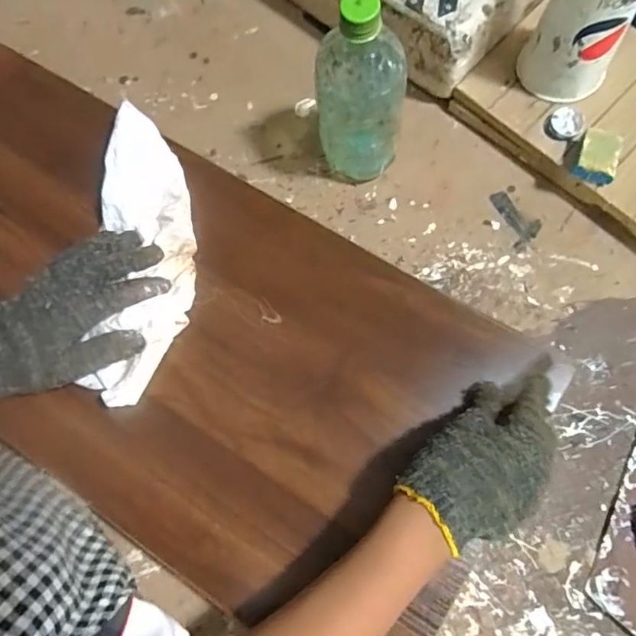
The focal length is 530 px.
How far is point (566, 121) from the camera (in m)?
0.530
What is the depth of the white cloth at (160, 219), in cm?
48.4
